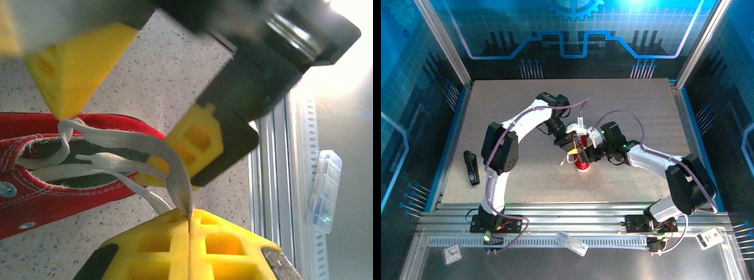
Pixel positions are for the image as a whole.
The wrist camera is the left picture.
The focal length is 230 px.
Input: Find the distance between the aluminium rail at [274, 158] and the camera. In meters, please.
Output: That's 0.318 meters.
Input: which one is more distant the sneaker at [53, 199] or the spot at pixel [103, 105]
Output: The spot at pixel [103, 105] lies farther out.
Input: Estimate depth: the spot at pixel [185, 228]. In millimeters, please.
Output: I'd say 74 millimeters.
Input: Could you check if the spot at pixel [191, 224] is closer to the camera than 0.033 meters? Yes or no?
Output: no
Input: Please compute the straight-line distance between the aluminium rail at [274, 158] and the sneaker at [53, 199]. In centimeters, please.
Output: Close to 27.7 centimeters.
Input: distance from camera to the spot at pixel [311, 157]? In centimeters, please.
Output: The camera is 36.6 centimeters from the spot at pixel [311, 157].
